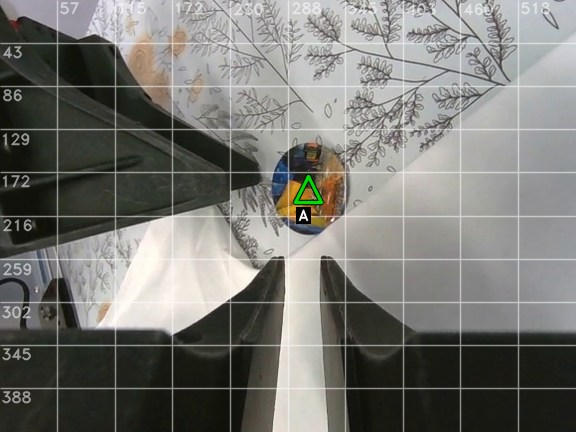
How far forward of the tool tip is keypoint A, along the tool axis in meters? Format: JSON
{"estimate_m": 0.049}

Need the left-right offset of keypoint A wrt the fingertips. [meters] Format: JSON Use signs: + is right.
{"right_m": 0.003}

